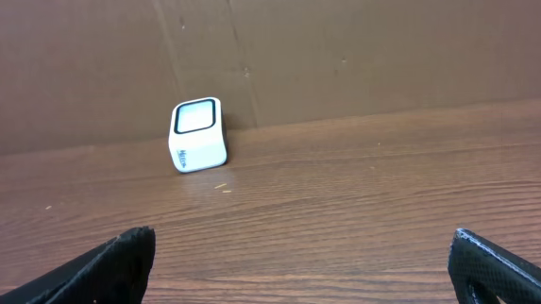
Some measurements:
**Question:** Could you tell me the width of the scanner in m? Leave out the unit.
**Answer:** 0.092

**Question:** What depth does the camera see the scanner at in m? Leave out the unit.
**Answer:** 0.510

